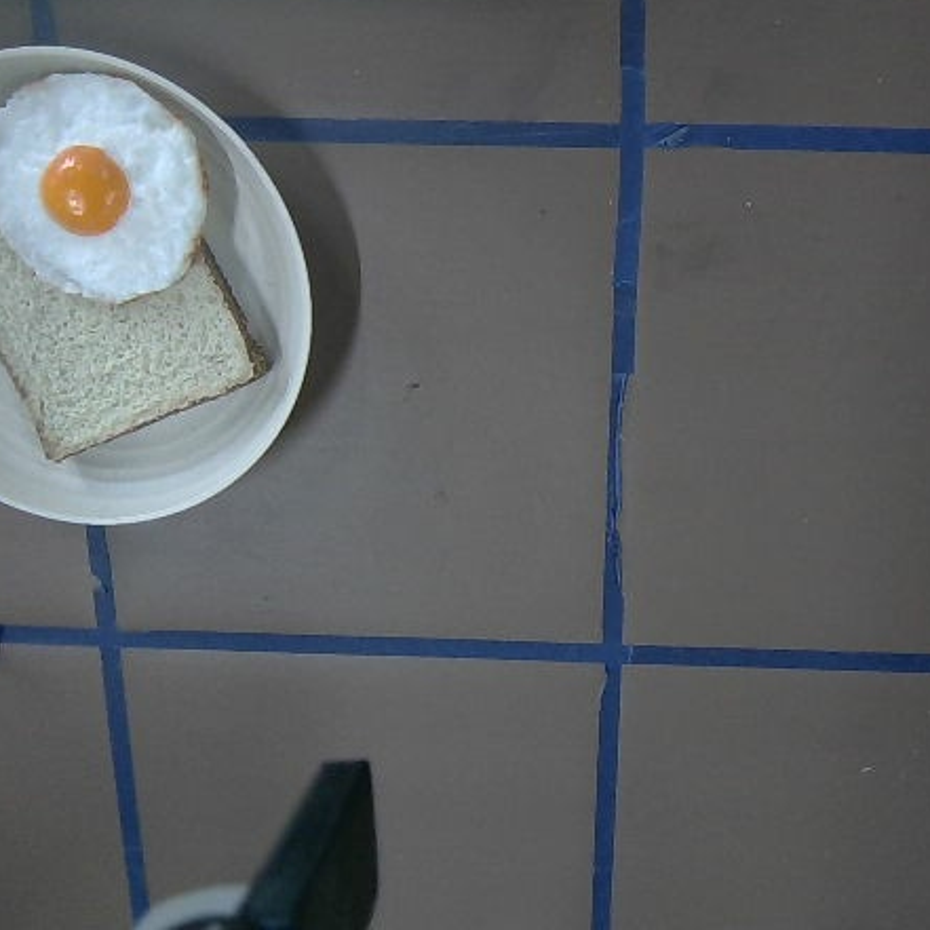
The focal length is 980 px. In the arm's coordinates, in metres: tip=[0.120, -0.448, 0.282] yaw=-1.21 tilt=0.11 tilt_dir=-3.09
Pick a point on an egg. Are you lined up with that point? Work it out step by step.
Egg: at (89, 169)
Spot straight below the gripper: (642, 427)
Offset right in the picture ≈ -0.220 m
Offset up in the picture ≈ 0.115 m
Picture right, in the arm's axes = (cos(yaw), sin(yaw)) = (cos(-1.21), sin(-1.21)) = (0.353, -0.936)
Picture up, in the arm's axes = (-sin(yaw), cos(yaw)) = (0.936, 0.353)
Move = offset right * picture right + offset up * picture up = -0.220 * (0.353, -0.936) + 0.115 * (0.936, 0.353) = (0.030, 0.247) m
Goal = tip + move = (0.120, -0.448) + (0.030, 0.247) = (0.150, -0.201) m
Length of the move = sqrt(0.030^2 + 0.247^2) = 0.249 m
Lined up (within 0.02 m)? 0.249 >= 0.02, so no
